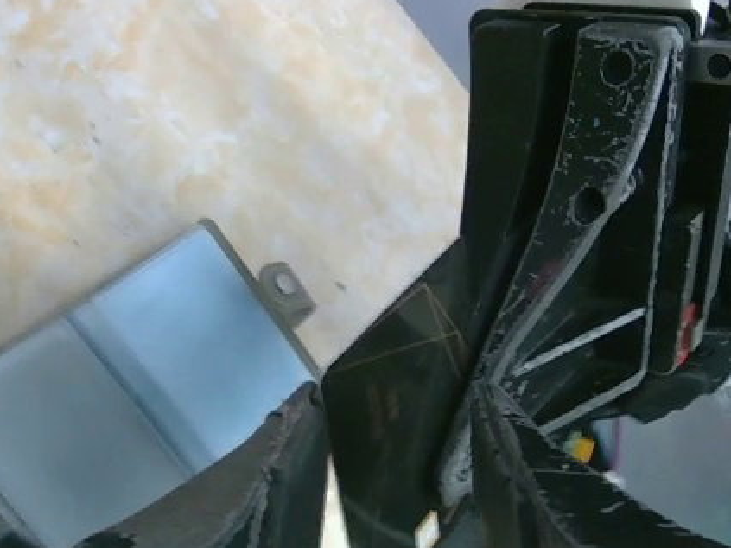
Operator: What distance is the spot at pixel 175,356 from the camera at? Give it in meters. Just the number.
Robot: 0.287
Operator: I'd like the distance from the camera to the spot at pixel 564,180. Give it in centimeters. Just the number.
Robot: 18.6
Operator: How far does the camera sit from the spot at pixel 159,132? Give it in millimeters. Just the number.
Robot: 362
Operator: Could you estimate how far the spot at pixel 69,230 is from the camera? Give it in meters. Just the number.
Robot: 0.305
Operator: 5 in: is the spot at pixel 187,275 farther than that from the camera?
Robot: Yep.
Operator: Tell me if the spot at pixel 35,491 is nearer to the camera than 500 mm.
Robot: Yep.
